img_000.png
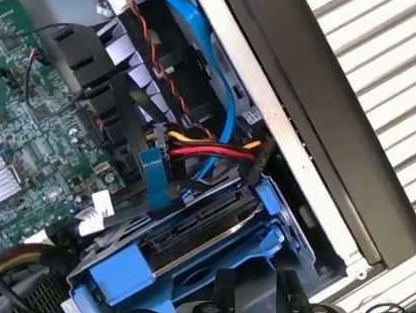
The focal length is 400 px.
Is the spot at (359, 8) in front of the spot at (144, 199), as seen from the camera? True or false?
False.
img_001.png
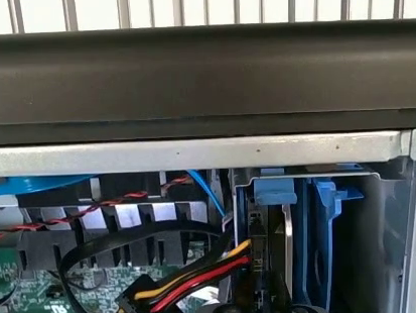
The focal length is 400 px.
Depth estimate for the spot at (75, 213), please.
Around 8.7 inches.
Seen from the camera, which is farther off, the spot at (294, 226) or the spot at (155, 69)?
The spot at (294, 226).
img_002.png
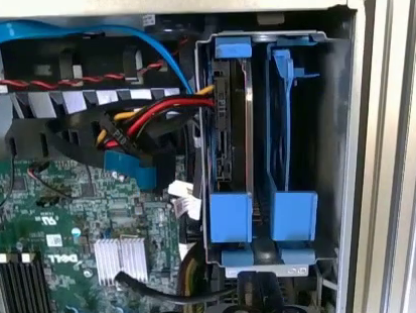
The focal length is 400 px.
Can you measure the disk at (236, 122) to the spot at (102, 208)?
Around 7.9 inches.
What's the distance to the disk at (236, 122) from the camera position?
Around 7.6 inches.
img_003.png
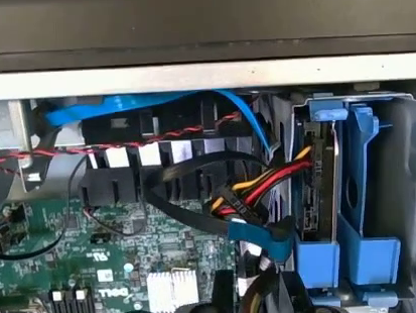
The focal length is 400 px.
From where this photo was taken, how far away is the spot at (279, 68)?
Around 6.7 inches.
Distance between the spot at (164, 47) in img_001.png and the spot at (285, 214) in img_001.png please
Around 3.3 inches.
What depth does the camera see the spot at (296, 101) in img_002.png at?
Around 9.1 inches.
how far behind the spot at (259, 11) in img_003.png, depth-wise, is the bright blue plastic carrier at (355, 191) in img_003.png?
Around 2.9 inches.
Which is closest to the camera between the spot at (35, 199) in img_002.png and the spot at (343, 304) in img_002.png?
The spot at (343, 304) in img_002.png.
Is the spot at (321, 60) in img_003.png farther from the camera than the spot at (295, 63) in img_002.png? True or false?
False.
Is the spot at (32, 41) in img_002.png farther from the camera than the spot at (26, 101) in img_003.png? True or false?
True.
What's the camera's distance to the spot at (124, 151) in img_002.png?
Around 6.2 inches.
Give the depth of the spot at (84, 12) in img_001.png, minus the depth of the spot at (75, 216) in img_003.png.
-1.8 inches.
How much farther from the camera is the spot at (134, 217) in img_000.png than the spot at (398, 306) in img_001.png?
3.9 inches.
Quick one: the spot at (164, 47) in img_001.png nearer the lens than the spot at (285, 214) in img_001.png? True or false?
True.
